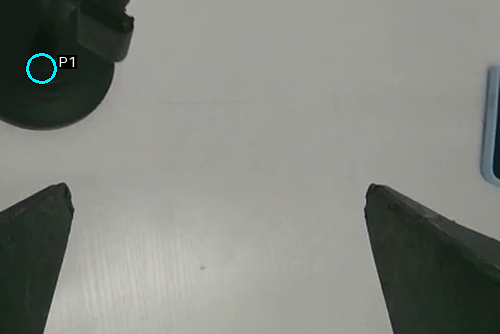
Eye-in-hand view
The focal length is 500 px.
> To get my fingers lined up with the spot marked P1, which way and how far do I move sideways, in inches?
left 5.2
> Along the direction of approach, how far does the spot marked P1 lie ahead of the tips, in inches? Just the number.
7.4
